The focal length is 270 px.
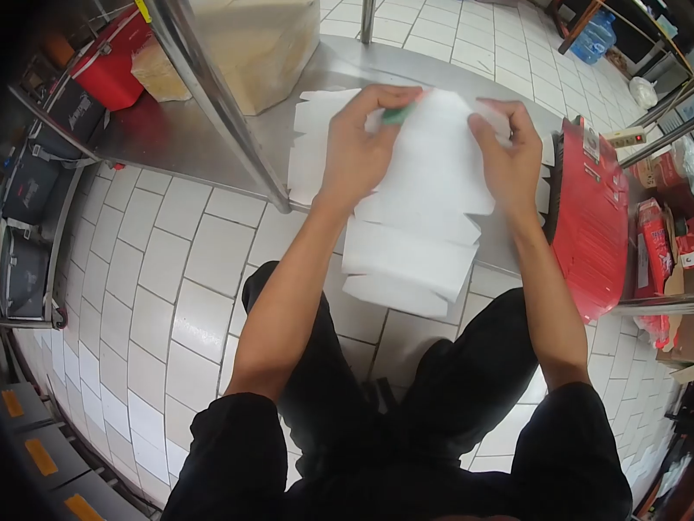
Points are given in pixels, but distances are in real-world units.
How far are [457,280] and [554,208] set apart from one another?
0.439 metres

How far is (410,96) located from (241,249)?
0.623m

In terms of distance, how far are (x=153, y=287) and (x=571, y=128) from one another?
4.375 ft

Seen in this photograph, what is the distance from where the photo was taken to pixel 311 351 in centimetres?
38.9

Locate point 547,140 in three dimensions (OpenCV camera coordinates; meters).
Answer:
(0.574, -0.355, 0.557)

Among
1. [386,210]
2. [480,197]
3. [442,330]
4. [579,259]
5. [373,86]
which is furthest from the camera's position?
[442,330]

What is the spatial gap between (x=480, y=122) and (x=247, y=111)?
1.873ft

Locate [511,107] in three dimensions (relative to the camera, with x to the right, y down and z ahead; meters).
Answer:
(0.157, -0.152, 0.194)

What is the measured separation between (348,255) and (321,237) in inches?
5.12

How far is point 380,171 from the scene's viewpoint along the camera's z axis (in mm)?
246

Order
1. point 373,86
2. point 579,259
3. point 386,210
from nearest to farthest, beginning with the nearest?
point 373,86
point 386,210
point 579,259

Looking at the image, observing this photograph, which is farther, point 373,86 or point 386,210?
point 386,210

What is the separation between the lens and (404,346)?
2.199 feet

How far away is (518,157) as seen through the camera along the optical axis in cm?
20.6

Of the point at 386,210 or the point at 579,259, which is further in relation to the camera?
the point at 579,259

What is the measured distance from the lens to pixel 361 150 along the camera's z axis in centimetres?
23.1

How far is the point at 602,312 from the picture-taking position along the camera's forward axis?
409mm

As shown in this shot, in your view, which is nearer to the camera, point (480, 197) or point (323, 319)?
point (480, 197)

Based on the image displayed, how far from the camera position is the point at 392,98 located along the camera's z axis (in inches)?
8.57

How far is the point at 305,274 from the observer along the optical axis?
26.8 cm

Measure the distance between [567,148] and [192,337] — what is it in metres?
1.151

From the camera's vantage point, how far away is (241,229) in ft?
2.356

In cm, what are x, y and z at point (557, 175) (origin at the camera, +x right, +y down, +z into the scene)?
(56.2, -23.3, 53.0)
